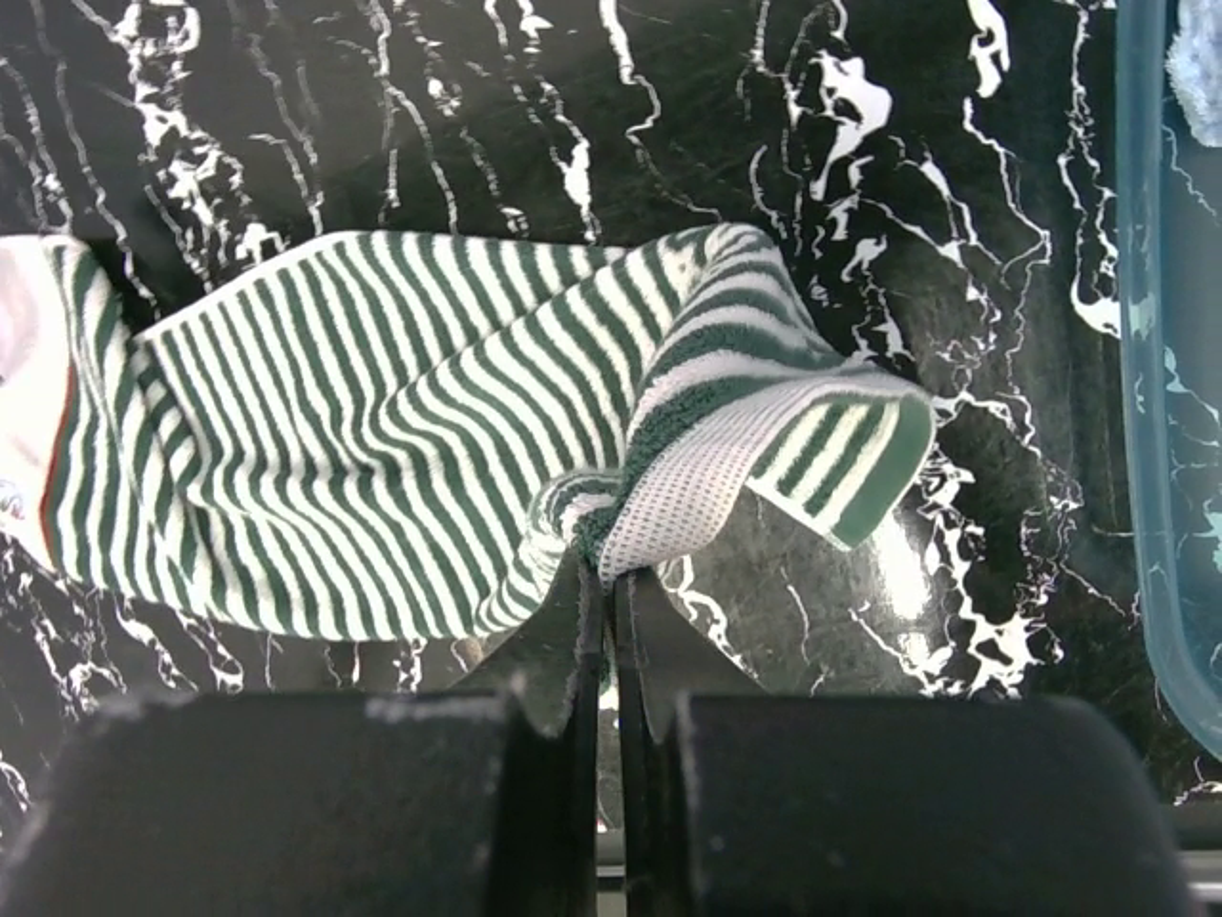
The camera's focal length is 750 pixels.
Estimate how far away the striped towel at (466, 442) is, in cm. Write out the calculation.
Real span ~ 21.2 cm
Edges: (463, 240), (469, 633)
Apparent span = sqrt((469 - 463)**2 + (633 - 240)**2) = 393 px
Depth = focal length * real span / apparent span = 750 * 21.2 / 393 = 40.5 cm
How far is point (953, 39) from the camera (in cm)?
29.5
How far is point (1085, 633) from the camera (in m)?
0.339
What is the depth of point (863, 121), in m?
0.312
